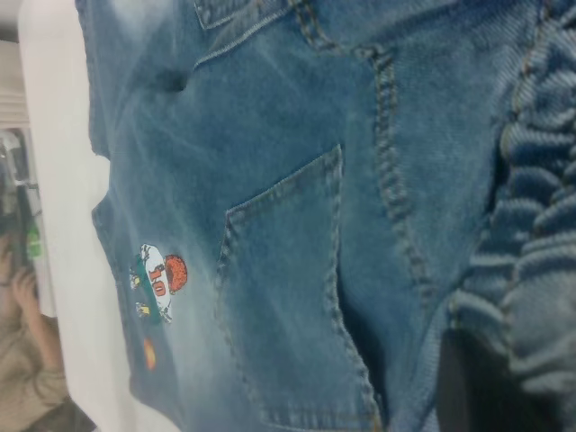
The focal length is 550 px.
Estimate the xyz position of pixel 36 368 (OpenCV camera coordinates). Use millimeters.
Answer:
(-833, 498, 1866)

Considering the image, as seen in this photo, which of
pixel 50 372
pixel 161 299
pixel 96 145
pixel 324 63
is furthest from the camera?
pixel 50 372

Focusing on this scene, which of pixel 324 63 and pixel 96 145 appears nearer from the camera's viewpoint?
pixel 324 63

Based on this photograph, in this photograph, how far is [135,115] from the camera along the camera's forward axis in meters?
0.35

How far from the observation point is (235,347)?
30.7 centimetres

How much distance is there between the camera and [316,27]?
22.0cm

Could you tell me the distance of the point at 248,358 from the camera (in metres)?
0.30

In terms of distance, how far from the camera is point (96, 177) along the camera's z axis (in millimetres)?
587

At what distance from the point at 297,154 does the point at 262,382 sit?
124 millimetres

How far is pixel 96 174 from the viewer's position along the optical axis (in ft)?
1.92

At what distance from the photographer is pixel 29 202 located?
1.68m

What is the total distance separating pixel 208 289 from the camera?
321 mm

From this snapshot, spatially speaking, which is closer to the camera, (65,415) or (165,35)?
(165,35)

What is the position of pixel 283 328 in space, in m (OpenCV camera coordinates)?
(0.000, 0.051, 0.264)

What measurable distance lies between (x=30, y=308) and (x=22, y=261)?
15.9 centimetres

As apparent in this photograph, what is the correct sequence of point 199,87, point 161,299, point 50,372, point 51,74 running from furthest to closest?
1. point 50,372
2. point 51,74
3. point 161,299
4. point 199,87

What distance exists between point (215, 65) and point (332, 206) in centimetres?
11.1

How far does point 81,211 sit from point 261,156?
0.45 m

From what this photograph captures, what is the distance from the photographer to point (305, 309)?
246 mm

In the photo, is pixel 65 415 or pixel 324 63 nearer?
pixel 324 63

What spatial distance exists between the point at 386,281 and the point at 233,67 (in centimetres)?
13.7

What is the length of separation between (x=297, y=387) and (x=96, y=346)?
48.2 cm

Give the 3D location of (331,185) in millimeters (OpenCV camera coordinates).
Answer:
(20, -14, 222)
